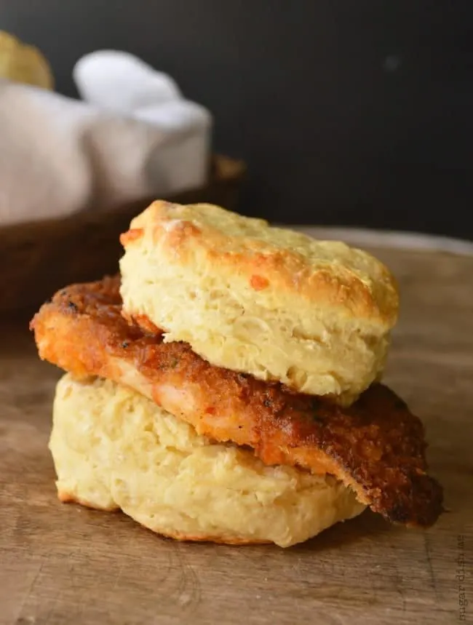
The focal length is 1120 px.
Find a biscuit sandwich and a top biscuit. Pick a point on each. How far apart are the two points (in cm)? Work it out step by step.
Biscuit sandwich: at (232, 385), depth ≈ 27.4 cm
Top biscuit: at (260, 297), depth ≈ 27.0 cm
Difference in the image plane ≈ 2.3 cm
Depth difference = 27.4 - 27.0 = 0.4 cm
Straight-line distance = √(difference in the image plane² + depth difference²) = √(2.3² + 0.4²) = 2.3 cm
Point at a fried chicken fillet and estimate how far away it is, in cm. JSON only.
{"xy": [249, 405], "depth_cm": 27.2}
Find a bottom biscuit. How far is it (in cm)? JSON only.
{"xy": [180, 472], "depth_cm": 27.8}
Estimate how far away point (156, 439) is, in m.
0.282
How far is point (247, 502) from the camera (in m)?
0.276
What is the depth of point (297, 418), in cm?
27.3
